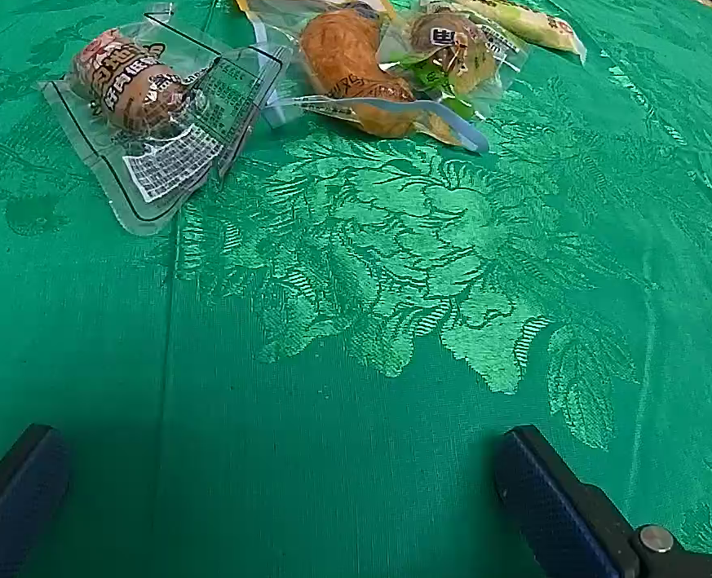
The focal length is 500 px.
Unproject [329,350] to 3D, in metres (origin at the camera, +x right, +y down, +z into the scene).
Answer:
(-0.007, 0.016, 0.130)

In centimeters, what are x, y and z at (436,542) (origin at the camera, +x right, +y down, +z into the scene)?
(2.0, 5.7, 10.4)

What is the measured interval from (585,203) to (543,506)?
0.126 meters

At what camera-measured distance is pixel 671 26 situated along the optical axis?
1.191 ft

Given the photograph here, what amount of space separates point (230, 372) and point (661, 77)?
324 mm

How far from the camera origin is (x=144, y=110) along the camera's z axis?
0.517 feet

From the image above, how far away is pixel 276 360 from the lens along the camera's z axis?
126mm

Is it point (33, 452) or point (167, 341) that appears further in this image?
point (167, 341)

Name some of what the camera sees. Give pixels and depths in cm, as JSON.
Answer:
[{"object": "green cloth", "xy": [314, 378], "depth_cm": 12.5}]

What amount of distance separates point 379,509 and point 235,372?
4.9 centimetres

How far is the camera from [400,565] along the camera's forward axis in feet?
0.329

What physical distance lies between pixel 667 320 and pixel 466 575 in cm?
11.0

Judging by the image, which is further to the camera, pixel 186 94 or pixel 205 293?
pixel 186 94

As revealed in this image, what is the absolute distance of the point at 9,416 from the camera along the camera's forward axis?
0.105 meters

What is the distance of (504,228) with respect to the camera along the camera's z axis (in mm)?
164

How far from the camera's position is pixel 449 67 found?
7.38 inches

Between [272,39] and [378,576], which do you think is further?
[272,39]

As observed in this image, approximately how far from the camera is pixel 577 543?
0.076 meters
